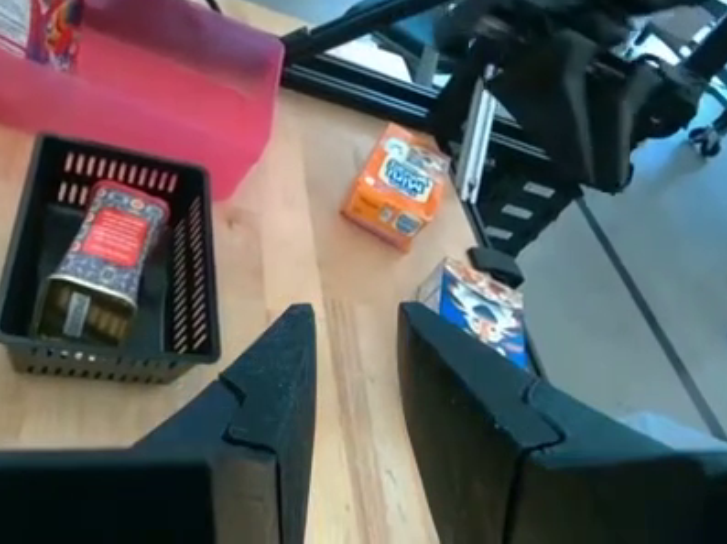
(1) Does the right side of the frame lie nearer to the black basket at column 180, row 270 than the left side does?
[A] yes
[B] no
Solution: B
(2) Suppose the robot wants the black basket at column 180, row 270 dead centre in its view. Should it rotate the camera left or right?
[A] right
[B] left
Solution: B
